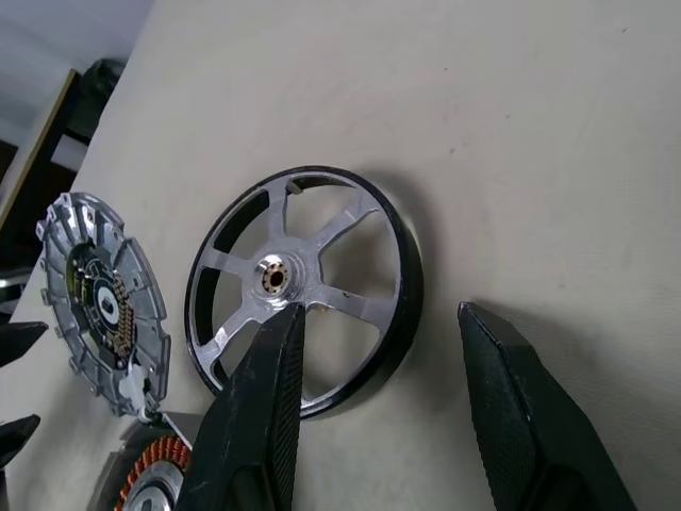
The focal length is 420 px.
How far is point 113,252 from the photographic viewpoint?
0.492 feet

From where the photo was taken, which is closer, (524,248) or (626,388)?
(626,388)

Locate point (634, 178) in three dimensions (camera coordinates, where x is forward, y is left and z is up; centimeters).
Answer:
(9.7, -6.9, 1.7)

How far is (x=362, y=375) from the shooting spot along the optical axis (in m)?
0.113

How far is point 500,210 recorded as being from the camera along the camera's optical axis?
115mm

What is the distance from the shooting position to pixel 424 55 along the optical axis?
0.531 feet

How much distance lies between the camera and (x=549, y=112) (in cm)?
11.6

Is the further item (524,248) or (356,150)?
(356,150)

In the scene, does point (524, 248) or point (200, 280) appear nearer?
point (524, 248)

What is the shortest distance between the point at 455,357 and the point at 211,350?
0.264 ft

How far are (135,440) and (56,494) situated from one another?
145 mm

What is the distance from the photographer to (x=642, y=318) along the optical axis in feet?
0.282

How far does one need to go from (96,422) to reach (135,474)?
0.409 feet

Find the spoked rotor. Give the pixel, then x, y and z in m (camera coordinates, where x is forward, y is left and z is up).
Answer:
(303,287), at (0.127, 0.010, -0.010)

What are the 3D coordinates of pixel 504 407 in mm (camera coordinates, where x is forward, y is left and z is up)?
(72, -29, -26)

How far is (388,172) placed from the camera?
0.148m

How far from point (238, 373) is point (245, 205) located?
93 millimetres

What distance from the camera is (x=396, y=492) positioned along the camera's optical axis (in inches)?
4.20
